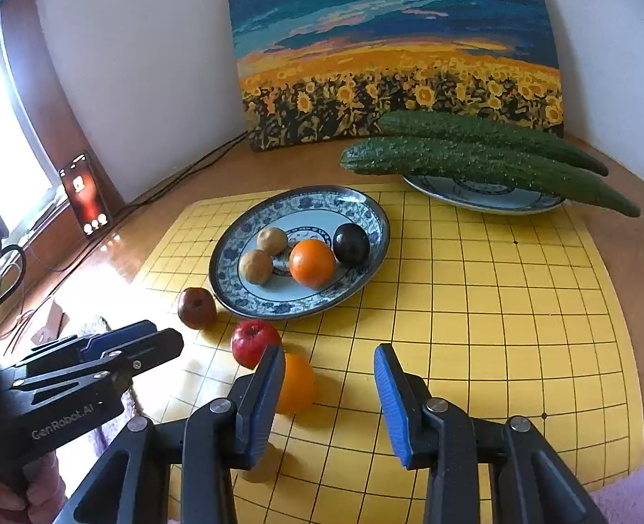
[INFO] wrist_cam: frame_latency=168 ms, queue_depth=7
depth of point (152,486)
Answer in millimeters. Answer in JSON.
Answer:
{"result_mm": 45}
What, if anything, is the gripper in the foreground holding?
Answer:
The foreground gripper is open and does not appear to be holding anything.
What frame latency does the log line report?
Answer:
The log line reports a frame latency of 168 ms.
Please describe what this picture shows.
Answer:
The picture shows black gripper jaws with blue pads above a yellow grid-lined board on a table, with fruit, patterned plates, two cucumbers, a lit phone and a sunflower painting nearby.
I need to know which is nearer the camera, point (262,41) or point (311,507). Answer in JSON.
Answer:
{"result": "point (311,507)"}
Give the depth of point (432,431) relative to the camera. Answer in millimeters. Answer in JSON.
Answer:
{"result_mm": 65}
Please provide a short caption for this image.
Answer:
Tabletop produce before open gripper jaws
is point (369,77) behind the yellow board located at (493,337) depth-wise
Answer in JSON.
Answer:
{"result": true}
